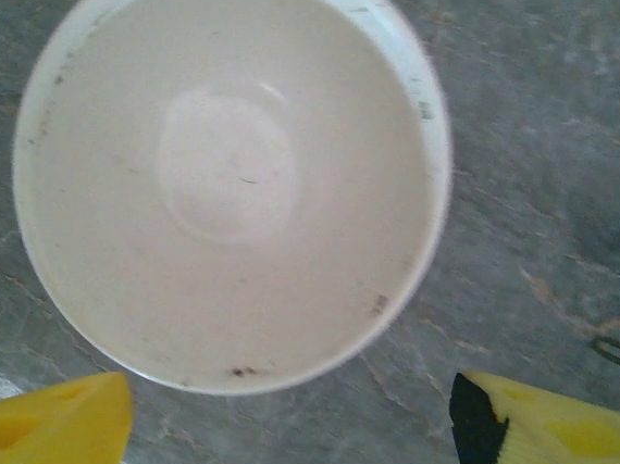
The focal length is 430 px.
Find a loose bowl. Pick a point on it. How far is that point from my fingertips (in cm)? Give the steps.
Where the fingertips would meet: at (288, 396), depth ≈ 9.4 cm
Loose bowl: at (228, 177), depth ≈ 14.7 cm
Forward = object depth - fingertip depth = 14.7 - 9.4 = 5.3 cm
Right of the fingertips ≈ -2.0 cm
Down from the fingertips ≈ -5.5 cm
Total distance = √(forward² + right² + down²) = √(5.3² + (-2.0)² + (-5.5)²) = 7.9 cm
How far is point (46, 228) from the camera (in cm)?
9.7
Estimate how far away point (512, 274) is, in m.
0.234
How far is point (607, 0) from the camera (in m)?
0.217
